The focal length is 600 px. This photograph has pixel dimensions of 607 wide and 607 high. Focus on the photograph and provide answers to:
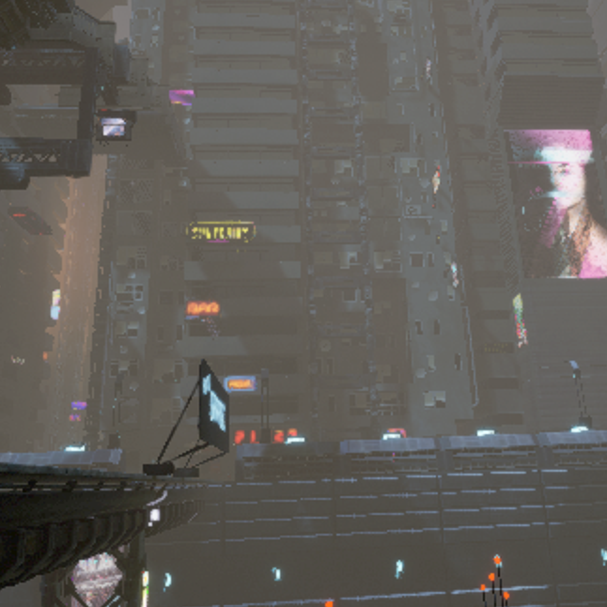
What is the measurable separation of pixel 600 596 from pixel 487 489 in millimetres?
8035

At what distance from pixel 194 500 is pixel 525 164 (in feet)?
181

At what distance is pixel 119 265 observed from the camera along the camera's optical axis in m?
49.1

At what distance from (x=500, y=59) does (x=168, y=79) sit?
30297mm

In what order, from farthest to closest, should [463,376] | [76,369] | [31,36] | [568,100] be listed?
1. [76,369]
2. [568,100]
3. [463,376]
4. [31,36]

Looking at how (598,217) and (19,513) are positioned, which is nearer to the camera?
(19,513)

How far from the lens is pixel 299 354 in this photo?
45.7 meters

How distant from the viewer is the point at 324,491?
3359cm

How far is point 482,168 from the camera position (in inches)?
2189

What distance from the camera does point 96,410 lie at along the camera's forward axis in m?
47.1

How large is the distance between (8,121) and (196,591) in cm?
3623

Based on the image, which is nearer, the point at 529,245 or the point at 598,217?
the point at 598,217

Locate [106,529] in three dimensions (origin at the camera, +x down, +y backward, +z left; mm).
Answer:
(5603, -15454, 4868)

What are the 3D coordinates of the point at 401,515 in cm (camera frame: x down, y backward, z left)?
(1172, -3326, -549)

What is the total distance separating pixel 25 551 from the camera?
10905mm

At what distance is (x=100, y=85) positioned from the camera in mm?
28281

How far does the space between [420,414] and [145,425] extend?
21.2 metres

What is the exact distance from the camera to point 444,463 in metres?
34.5

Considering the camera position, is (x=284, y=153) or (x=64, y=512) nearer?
(x=64, y=512)

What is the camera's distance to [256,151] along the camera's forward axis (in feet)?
167

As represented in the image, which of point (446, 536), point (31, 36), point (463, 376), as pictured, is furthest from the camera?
point (463, 376)

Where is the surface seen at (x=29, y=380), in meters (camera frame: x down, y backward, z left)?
(7.22, -58.82, 25.76)

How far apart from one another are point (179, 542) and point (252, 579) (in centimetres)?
438
